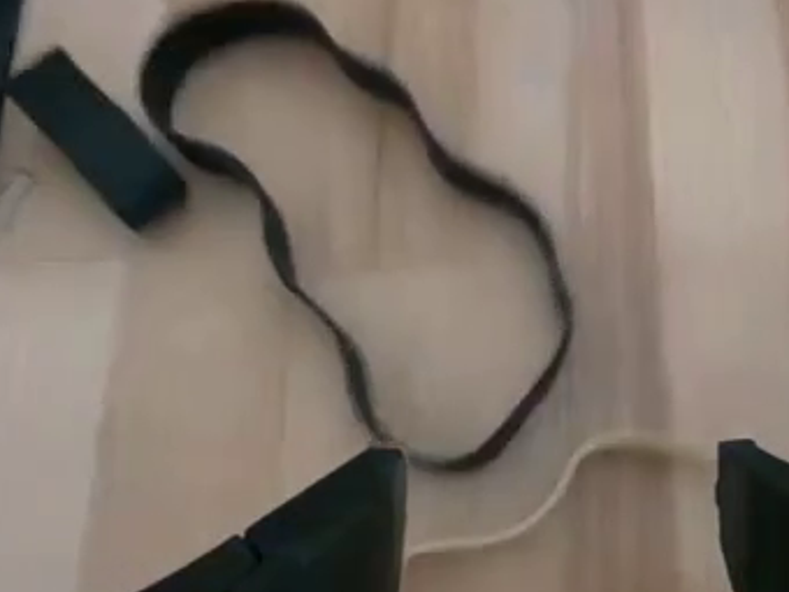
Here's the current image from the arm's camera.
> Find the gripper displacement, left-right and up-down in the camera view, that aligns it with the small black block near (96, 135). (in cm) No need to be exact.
Left by 11 centimetres; up by 4 centimetres
